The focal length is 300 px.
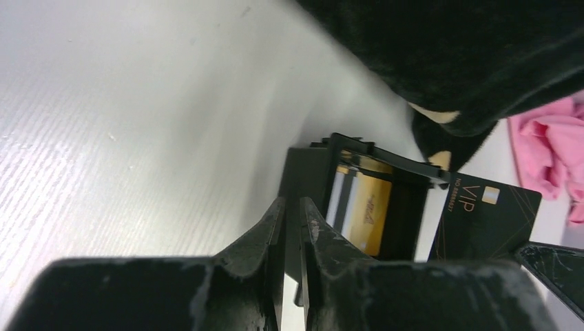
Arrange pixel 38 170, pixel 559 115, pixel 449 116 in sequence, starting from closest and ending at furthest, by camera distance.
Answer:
pixel 38 170
pixel 449 116
pixel 559 115

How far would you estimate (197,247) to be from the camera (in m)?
0.24

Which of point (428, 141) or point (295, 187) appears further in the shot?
point (428, 141)

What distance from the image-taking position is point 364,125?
318mm

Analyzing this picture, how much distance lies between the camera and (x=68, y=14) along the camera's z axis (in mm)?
186

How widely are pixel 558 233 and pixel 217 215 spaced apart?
2.324 feet

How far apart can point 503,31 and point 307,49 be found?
0.501 feet

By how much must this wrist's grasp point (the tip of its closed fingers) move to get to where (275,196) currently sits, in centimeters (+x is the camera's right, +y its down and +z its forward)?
(-1.8, 0.8, 11.9)

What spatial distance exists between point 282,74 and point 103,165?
0.517 feet

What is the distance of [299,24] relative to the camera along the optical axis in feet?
0.89

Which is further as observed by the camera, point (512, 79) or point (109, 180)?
point (512, 79)

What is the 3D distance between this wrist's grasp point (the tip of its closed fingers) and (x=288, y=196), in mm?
104

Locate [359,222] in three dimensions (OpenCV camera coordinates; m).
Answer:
(0.067, 0.060, 0.320)

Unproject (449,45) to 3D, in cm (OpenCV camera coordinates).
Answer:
(11.1, -8.8, 21.4)

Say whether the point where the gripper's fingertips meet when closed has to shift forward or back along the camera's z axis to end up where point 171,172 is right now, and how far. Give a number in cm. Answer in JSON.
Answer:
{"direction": "forward", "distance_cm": 7.3}

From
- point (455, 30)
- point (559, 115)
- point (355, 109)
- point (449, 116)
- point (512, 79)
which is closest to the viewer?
point (455, 30)

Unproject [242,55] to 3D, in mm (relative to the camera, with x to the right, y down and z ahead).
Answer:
(-45, -91, 245)

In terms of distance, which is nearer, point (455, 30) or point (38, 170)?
point (38, 170)

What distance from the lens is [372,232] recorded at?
1.086 feet

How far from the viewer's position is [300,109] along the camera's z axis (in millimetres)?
277

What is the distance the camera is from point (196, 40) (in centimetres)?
22.6

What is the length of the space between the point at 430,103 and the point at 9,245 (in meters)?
0.32

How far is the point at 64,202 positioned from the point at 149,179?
0.05 metres

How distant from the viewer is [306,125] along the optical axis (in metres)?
0.28

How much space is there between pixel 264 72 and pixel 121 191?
0.14 m

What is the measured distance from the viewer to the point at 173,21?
0.22m

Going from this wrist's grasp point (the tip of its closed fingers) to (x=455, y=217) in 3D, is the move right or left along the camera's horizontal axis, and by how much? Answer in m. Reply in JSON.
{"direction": "right", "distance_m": 0.118}
